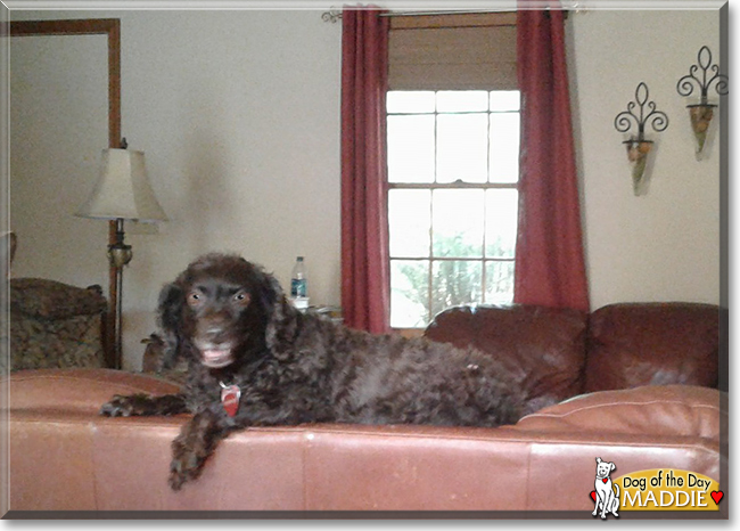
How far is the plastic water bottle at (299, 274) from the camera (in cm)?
383.8
